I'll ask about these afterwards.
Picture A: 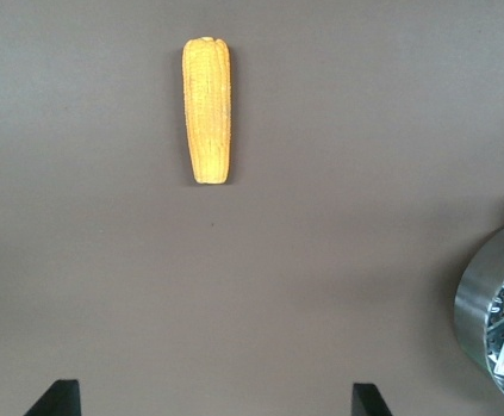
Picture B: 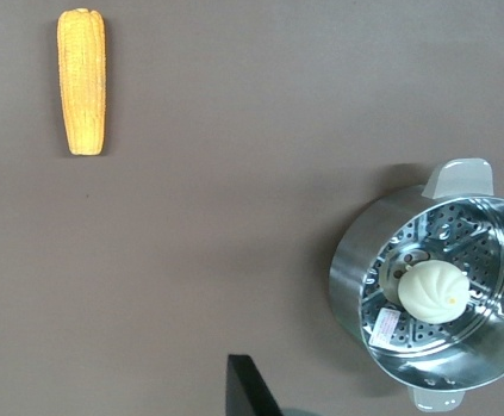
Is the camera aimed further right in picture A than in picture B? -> no
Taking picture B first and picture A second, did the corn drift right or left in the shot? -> right
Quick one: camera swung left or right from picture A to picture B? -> right
